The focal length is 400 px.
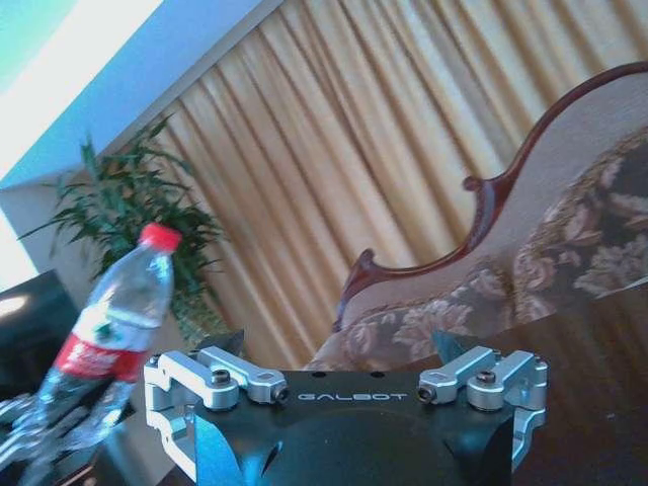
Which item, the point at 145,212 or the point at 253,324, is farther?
the point at 253,324

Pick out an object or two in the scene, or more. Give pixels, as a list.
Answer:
- bottle (110, 330)

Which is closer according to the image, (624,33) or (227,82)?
(624,33)

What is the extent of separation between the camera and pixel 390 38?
2.137 meters

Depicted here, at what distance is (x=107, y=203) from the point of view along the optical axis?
220.1cm

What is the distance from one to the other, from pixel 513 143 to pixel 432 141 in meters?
0.407

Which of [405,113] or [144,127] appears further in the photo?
[144,127]

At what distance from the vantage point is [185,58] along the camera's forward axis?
7.330 ft

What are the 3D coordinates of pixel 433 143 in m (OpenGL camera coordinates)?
(0.624, 0.560, -2.168)

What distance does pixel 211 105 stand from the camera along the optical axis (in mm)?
2615

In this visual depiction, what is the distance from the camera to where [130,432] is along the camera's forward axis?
2451 millimetres

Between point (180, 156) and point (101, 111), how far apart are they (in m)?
0.597

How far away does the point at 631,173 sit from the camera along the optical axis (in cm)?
121.9

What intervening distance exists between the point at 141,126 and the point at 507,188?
239.6 centimetres

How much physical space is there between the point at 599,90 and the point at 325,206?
147.9 cm

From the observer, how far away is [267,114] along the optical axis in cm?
248.8

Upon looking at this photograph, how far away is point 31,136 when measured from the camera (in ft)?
6.999

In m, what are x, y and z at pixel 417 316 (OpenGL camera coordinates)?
(0.391, -0.284, -1.588)
